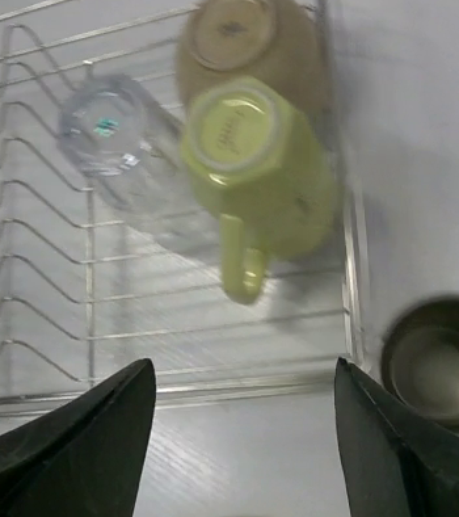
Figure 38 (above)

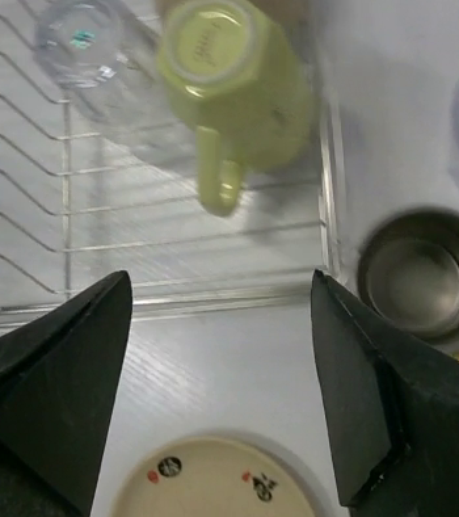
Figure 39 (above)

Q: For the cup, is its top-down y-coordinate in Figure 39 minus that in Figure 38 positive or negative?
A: Negative
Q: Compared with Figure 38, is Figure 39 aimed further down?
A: Yes
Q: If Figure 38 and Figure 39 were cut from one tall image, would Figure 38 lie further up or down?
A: Up
